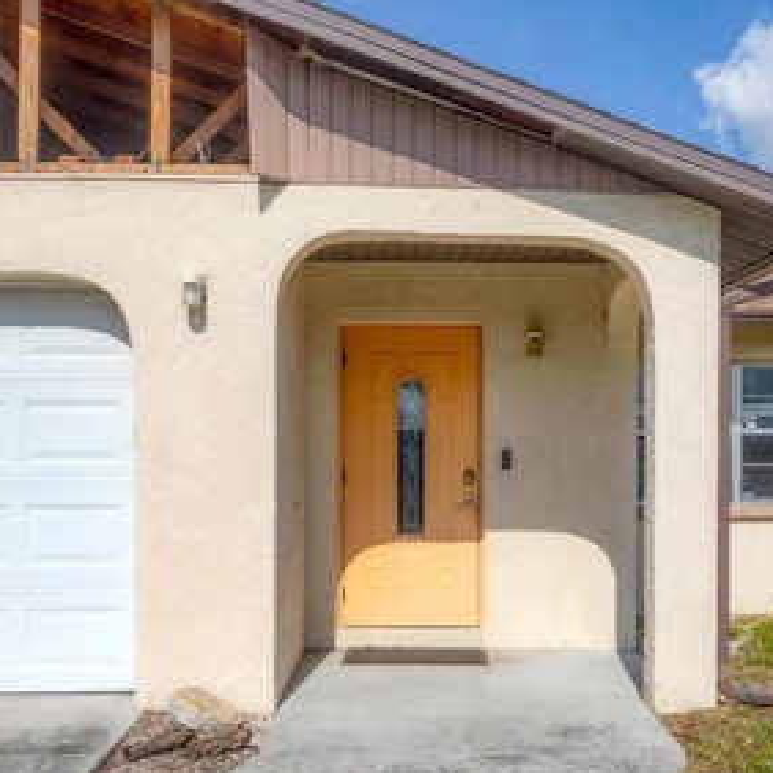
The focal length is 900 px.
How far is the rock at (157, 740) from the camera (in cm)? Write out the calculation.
Edges: (125, 757), (191, 729)
Physical size ≈ 37.6 cm
Size in the image = √((191 − 125)² + (757 − 729)²) = 72 px
Depth = focal length × physical size / size in the image = 900 × 37.6 / 72 = 470.0 cm
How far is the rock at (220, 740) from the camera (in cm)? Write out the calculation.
Edges: (187, 748), (254, 734)
Physical size ≈ 36.8 cm
Size in the image = √((254 − 187)² + (748 − 734)²) = 68 px
Depth = focal length × physical size / size in the image = 900 × 36.8 / 68 = 487.1 cm
